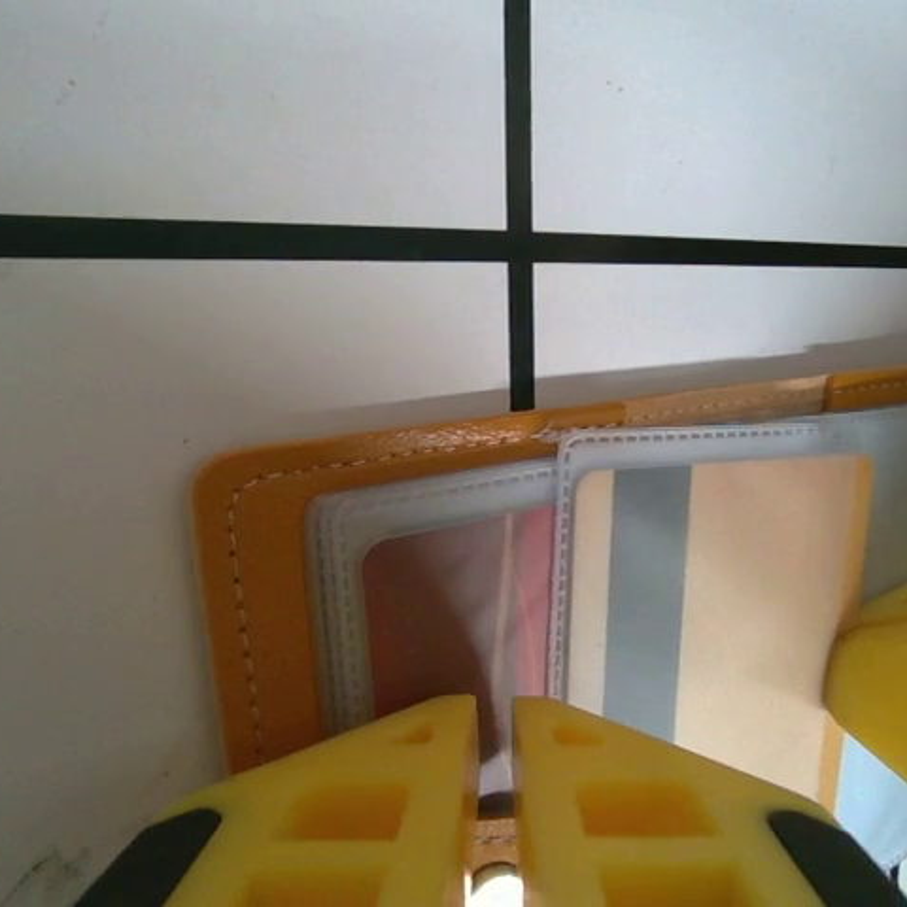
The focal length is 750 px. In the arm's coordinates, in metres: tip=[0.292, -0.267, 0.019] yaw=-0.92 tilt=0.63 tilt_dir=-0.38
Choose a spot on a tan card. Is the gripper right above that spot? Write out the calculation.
Tan card: at (732, 584)
Where the gripper would land: (485, 723)
Error right in the image ≈ 0.040 m
Error up in the image ≈ 0.013 m
Image right, in the arm's axes = (cos(yaw), sin(yaw)) = (cos(-0.92), sin(-0.92)) = (0.606, -0.796)
Image up, in the arm's axes = (-sin(yaw), cos(yaw)) = (0.796, 0.606)
Move = error right × image right + error up × image up = 0.040 × (0.606, -0.796) + 0.013 × (0.796, 0.606) = (0.035, -0.024) m
Target = tip + move = (0.292, -0.267) + (0.035, -0.024) = (0.327, -0.291) m
Distance to move = √(0.035² + (-0.024)²) = 0.042 m
Lined up (within 0.02 m)? 0.042 ≥ 0.02, so no
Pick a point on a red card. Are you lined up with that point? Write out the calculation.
Red card: at (448, 605)
Where the gripper would land: (485, 723)
Error right in the image ≈ -0.005 m
Error up in the image ≈ 0.016 m
Image right, in the arm's axes = (cos(yaw), sin(yaw)) = (cos(-0.92), sin(-0.92)) = (0.606, -0.796)
Image up, in the arm's axes = (-sin(yaw), cos(yaw)) = (0.796, 0.606)
Move = error right × image right + error up × image up = -0.005 × (0.606, -0.796) + 0.016 × (0.796, 0.606) = (0.010, 0.014) m
Target = tip + move = (0.292, -0.267) + (0.010, 0.014) = (0.302, -0.253) m
Distance to move = √(0.010² + 0.014²) = 0.017 m
Lined up (within 0.02 m)? 0.017 < 0.02, so yes
